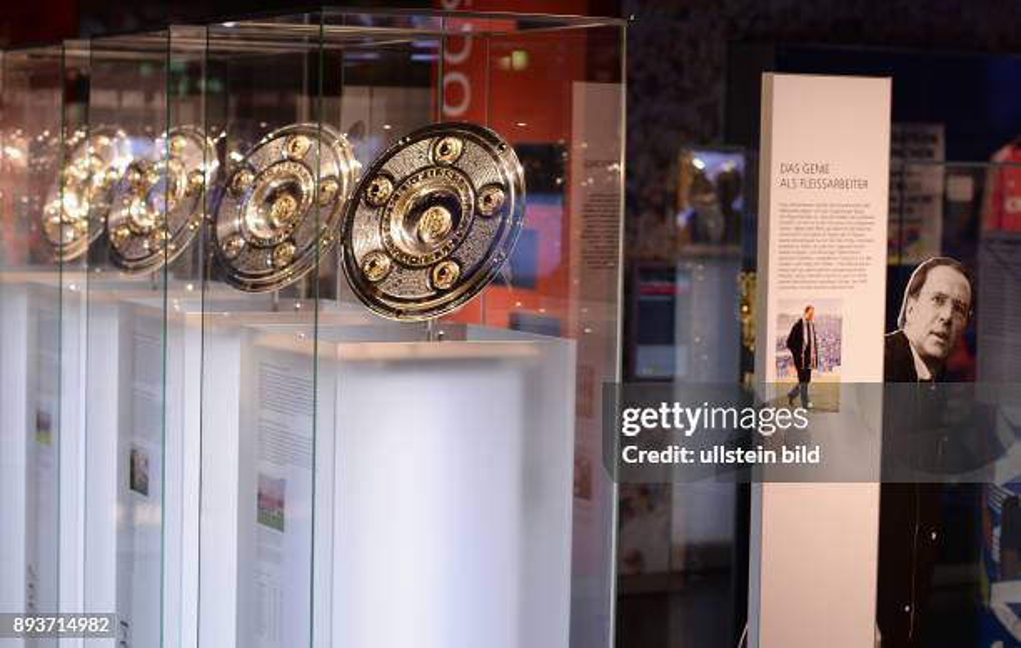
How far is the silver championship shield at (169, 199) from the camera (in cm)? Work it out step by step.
Edges: (185, 126), (138, 272)
Physical span ≈ 40.1 cm
Span in the image = √((185 − 138)² + (272 − 126)²) = 153 px
Focal length ≈ 1900 px
Distance from the camera = focal length × physical span ÷ span in the image = 1900 × 40.1 ÷ 153 = 498.0 cm
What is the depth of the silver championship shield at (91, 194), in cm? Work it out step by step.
Edges: (110, 127), (56, 260)
Physical span ≈ 40.9 cm
Span in the image = √((110 − 56)² + (260 − 127)²) = 144 px
Distance from the camera = focal length × physical span ÷ span in the image = 1900 × 40.9 ÷ 144 = 539.7 cm
